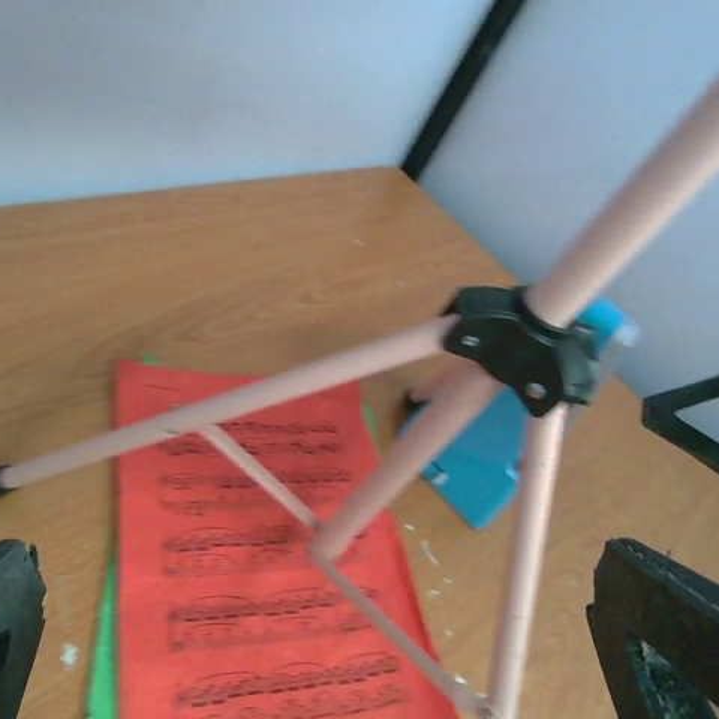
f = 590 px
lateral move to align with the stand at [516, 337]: 77 mm right.
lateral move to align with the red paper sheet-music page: 47 mm left.
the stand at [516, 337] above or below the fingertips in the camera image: Above.
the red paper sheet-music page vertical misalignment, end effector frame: 236 mm down.
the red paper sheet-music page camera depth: 368 mm.
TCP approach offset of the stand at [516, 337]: 135 mm.
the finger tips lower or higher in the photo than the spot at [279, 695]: Higher.
